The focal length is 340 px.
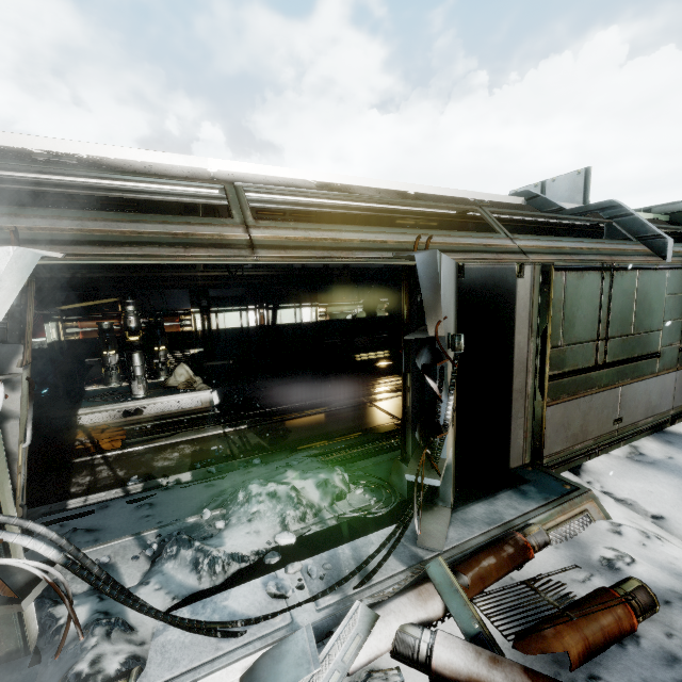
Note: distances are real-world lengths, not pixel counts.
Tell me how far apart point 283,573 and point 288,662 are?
0.78m

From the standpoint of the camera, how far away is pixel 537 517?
364cm

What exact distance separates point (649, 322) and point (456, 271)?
4.20 meters

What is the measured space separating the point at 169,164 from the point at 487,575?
6.11 m

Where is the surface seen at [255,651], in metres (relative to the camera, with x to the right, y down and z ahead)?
(-0.60, 2.16, 2.37)

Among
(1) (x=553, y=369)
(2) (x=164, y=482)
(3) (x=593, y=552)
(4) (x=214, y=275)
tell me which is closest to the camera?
(3) (x=593, y=552)

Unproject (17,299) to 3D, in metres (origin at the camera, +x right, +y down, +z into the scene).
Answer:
(-2.19, -0.28, 2.31)

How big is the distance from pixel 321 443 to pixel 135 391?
203 inches

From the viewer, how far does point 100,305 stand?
888 centimetres

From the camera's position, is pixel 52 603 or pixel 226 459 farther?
pixel 226 459

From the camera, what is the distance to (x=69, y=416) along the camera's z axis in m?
7.60

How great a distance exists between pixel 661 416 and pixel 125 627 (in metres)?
8.02

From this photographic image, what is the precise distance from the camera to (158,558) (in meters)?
3.15

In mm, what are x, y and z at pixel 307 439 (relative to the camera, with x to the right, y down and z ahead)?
(-666, 1956, 6766)

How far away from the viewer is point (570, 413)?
476 cm

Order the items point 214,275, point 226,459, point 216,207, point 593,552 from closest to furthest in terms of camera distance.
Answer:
1. point 593,552
2. point 226,459
3. point 216,207
4. point 214,275

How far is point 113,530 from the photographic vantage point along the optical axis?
4211 mm

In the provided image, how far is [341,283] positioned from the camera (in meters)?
12.2

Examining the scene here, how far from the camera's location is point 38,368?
9.70 m

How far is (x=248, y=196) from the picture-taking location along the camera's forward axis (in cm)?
409

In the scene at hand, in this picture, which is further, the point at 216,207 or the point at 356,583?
the point at 216,207

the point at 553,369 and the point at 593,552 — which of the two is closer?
the point at 593,552

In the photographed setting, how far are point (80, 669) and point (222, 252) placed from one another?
291cm
